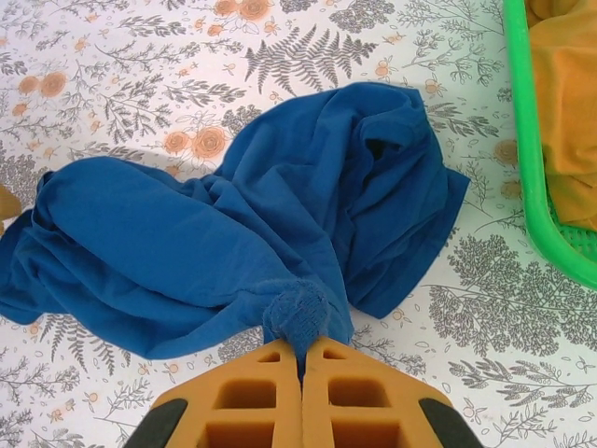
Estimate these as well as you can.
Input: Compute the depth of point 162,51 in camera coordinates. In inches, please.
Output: 18.7 in
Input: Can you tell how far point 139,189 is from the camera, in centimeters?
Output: 33.7 cm
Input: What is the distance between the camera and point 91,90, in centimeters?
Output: 48.1 cm
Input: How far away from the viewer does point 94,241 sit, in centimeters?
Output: 34.2 cm
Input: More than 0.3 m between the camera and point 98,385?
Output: yes
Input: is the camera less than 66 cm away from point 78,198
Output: yes
